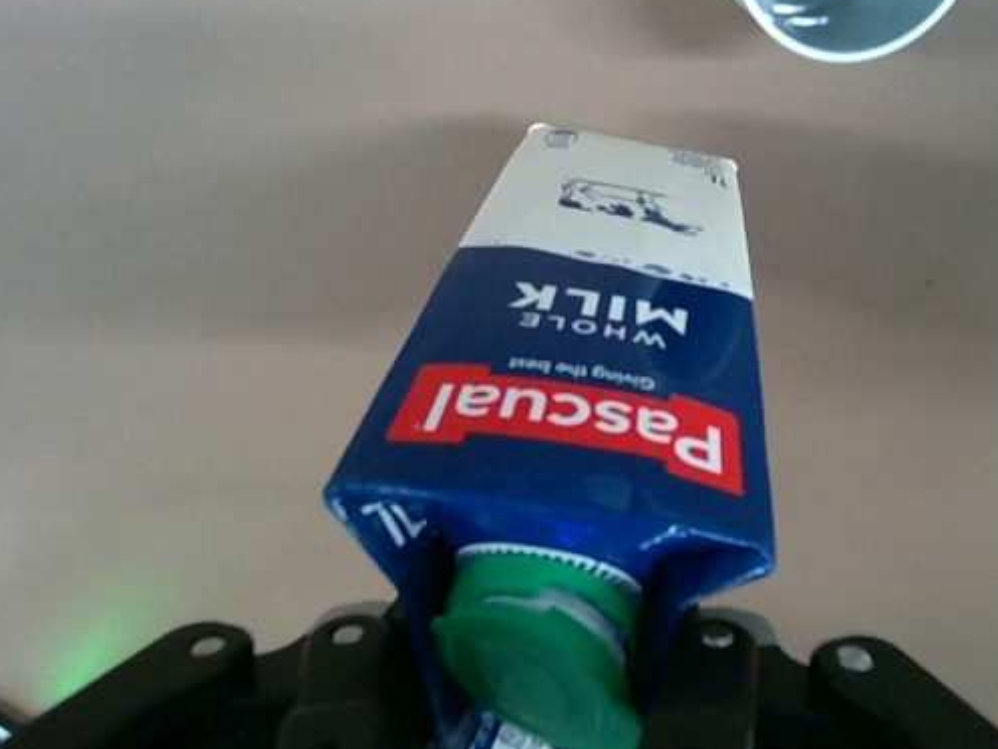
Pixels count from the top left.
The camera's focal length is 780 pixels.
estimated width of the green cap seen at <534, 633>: 2.9cm
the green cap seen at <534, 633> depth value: 10.7cm
